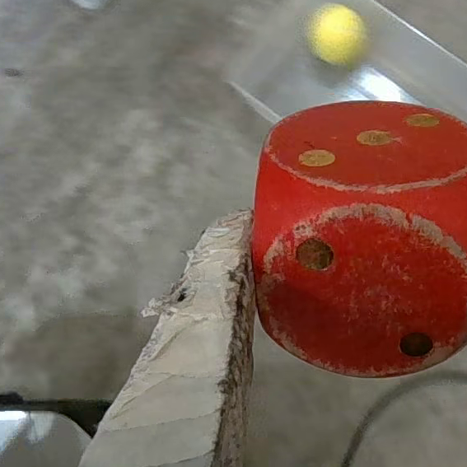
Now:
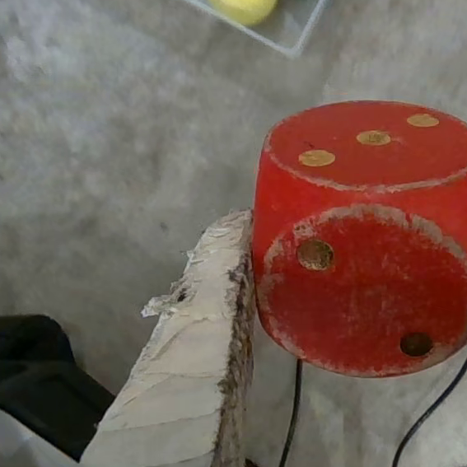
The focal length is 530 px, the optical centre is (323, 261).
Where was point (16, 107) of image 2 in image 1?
[168, 214]
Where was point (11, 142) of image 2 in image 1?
[155, 239]
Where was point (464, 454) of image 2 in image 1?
out of view
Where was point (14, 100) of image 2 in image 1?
[168, 208]
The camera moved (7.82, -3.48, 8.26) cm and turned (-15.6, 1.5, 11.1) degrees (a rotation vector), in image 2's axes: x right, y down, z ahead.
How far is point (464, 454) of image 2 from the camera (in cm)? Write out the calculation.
Same point in image 1: out of view, so can't triangulate
Depth ≈ 56.3 cm
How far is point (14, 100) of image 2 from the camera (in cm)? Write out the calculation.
Same point in image 1: (168, 208)
Lens distortion: small
Without the rotation = (168, 208) rotated by (15.6, -1.5, -11.1) degrees = (121, 90)
Parallax in x = 121 - 14 = 107 px
Pixels from centre = 121 - 323 = -202 px
Depth = (focal length × move right - pixels from centre × move ahead) / parallax = (530 × 7.82 - (-202) × 8.26) / 107 = (4144.6 - (-1668.52)) / 107 = 5813.12 / 107 = 54.3 cm
